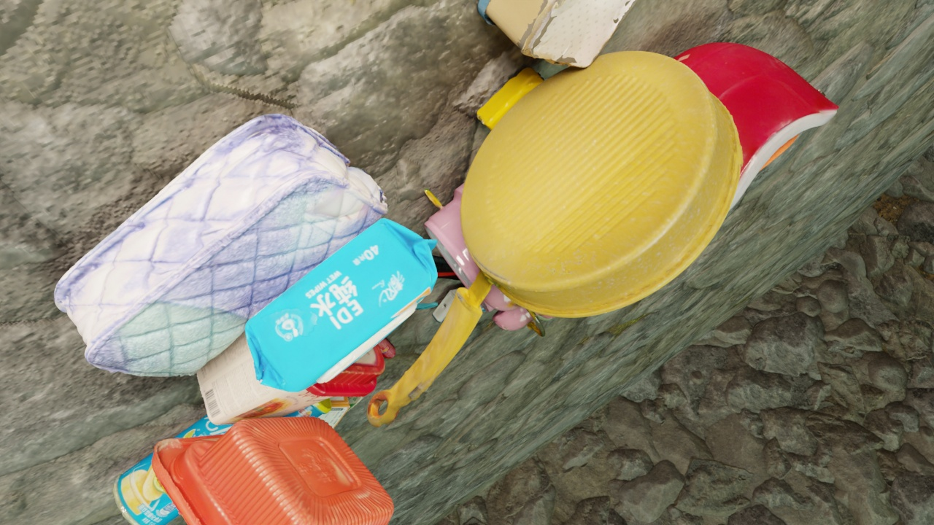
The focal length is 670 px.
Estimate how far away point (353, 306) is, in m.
0.423
